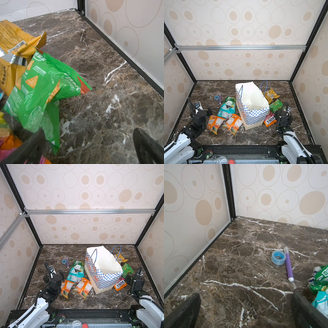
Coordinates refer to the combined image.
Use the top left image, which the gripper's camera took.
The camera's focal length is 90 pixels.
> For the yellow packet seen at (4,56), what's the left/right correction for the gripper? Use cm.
Close to 16.5 centimeters to the left.
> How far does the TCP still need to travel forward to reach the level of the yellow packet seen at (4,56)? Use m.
0.120 meters from the fingertips.
